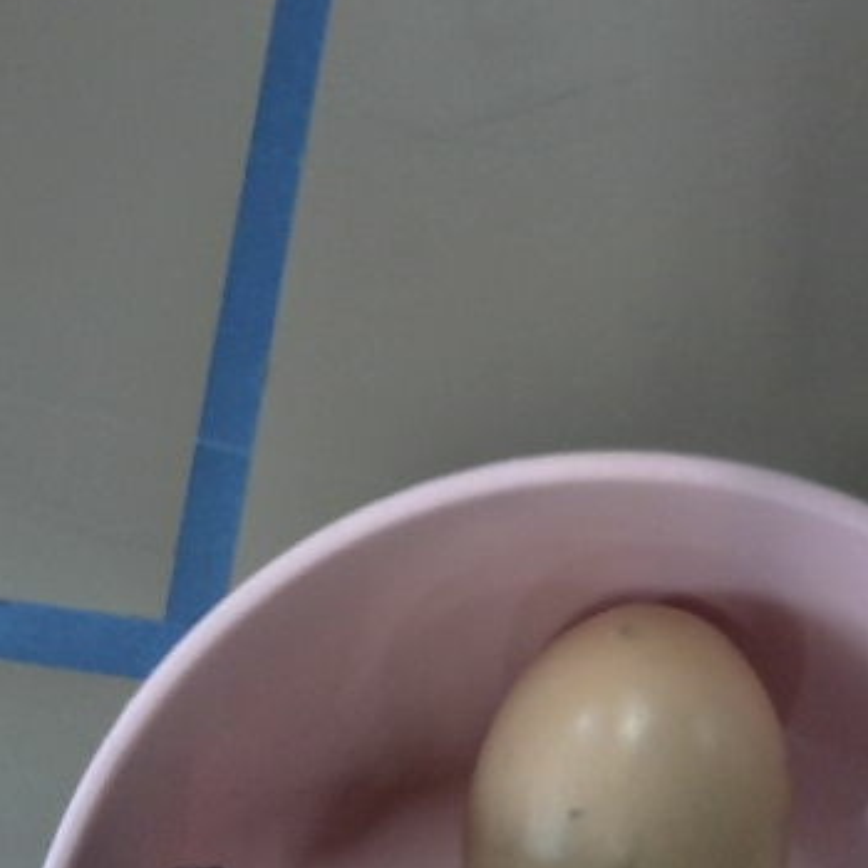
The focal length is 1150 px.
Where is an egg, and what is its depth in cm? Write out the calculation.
Pixel: (626, 824)
Edges: (465, 829), (784, 829)
Apparent span = 784 − 465 = 319 px
Physical span ≈ 4.2 cm
Depth = focal length × physical span / apparent span = 1150 × 4.2 / 319 = 15.1 cm
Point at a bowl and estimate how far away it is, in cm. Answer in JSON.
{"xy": [293, 755], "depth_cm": 16.2}
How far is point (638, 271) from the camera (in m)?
0.193
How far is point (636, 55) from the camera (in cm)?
19.8
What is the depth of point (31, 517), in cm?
19.4
